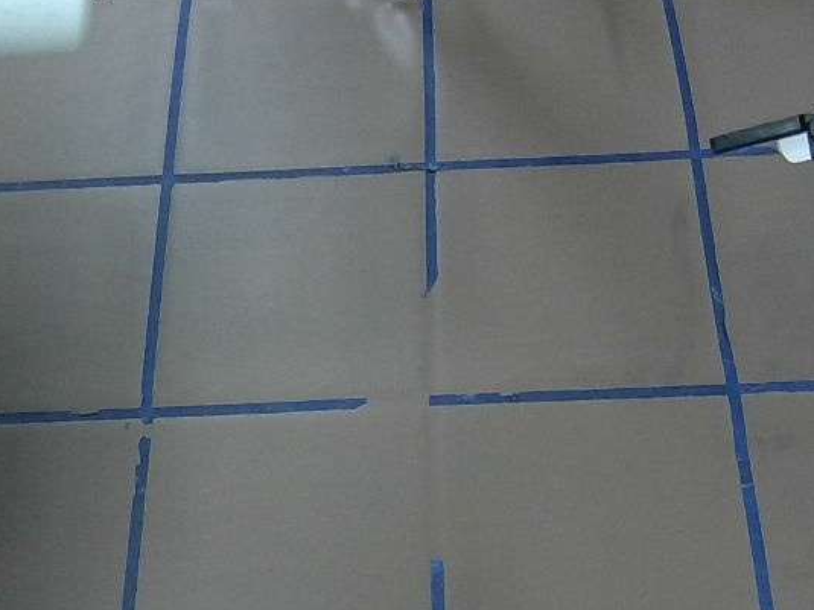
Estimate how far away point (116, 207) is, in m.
0.984
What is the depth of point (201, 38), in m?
1.058
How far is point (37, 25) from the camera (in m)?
0.490
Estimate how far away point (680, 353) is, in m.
0.890
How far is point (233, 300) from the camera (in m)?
0.935
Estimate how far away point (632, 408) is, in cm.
86.8
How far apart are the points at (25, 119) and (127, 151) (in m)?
0.117
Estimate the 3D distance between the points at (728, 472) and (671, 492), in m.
0.048
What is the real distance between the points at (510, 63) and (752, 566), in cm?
53.2
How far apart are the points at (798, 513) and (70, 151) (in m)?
0.728
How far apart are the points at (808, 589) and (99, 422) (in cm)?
58.3
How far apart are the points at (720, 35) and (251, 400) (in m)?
0.575
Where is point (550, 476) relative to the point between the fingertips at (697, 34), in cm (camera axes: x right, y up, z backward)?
-0.8, -20.7, -41.0
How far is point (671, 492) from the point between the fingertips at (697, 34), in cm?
46.1
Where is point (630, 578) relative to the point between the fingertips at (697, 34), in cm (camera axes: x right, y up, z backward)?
4.8, -28.2, -36.6
